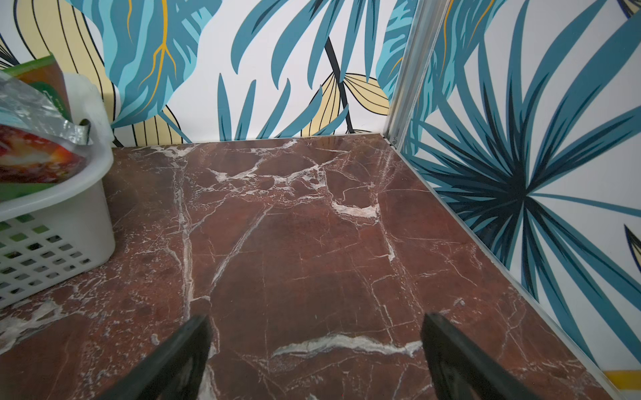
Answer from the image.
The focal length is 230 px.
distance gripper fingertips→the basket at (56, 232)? Looks like 20.6 centimetres.
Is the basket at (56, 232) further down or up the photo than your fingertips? The basket at (56, 232) is further up in the photo.
